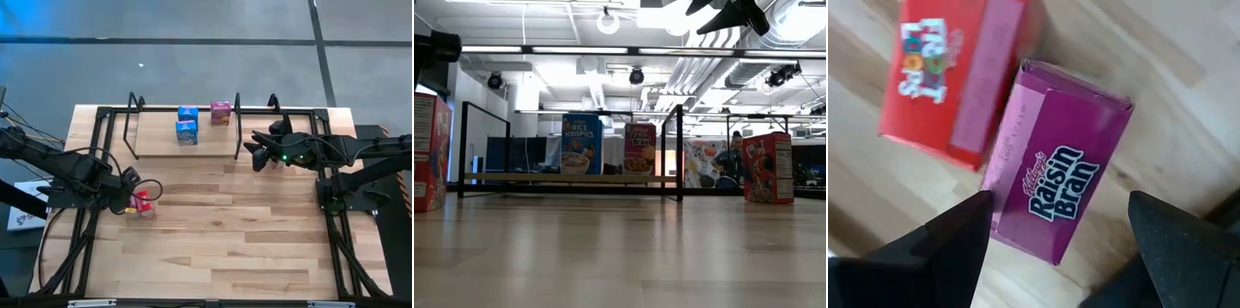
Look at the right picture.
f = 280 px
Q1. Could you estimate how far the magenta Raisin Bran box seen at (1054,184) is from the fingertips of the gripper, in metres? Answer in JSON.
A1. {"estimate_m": 0.016}

